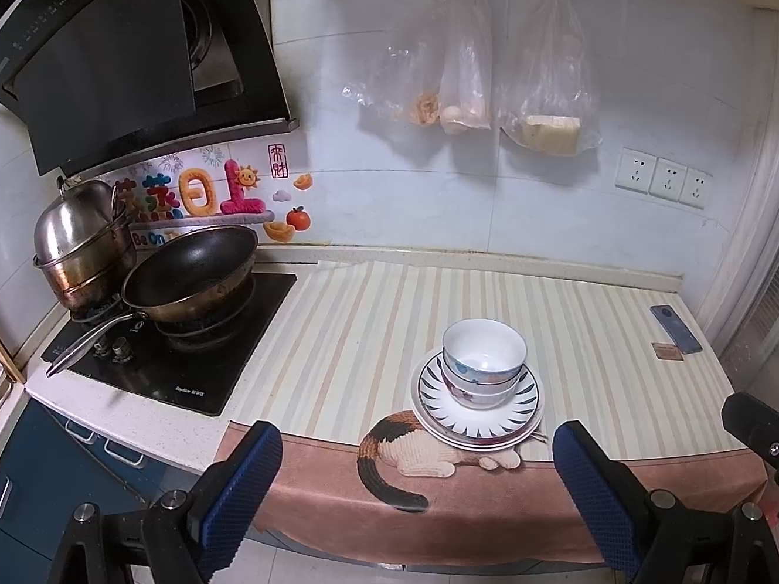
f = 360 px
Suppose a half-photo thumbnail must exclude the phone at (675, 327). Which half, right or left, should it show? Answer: left
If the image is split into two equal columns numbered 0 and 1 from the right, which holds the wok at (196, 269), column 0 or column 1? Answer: column 1
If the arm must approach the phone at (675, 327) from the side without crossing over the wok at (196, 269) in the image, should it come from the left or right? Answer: right
